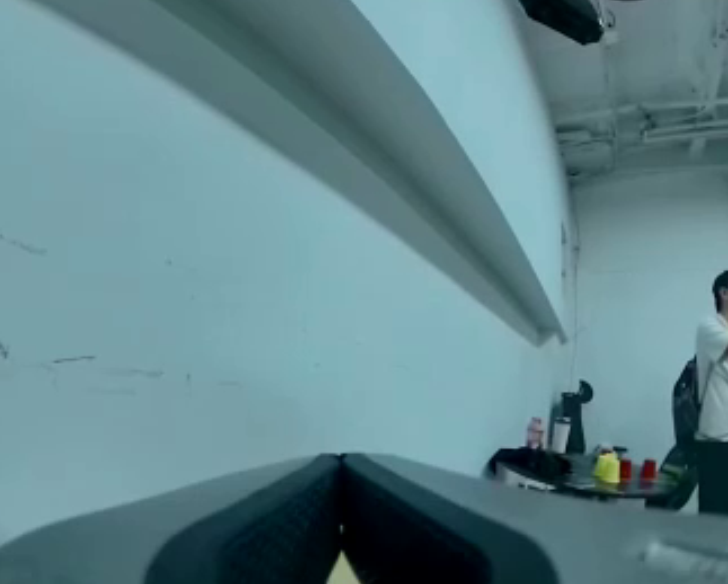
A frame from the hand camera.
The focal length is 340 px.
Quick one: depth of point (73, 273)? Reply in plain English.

Point (73, 273) sits about 25.7 centimeters away.

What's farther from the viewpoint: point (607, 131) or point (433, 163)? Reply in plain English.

Point (607, 131), it's more distant.

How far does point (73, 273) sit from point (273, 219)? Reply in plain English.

Straight line: 26.9 centimeters.

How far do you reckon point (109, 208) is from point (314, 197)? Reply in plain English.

It's about 31.3 centimeters.

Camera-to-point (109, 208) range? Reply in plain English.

Roughly 28.4 centimeters from the viewpoint.

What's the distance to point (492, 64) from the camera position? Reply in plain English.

I'd say 88.7 centimeters.

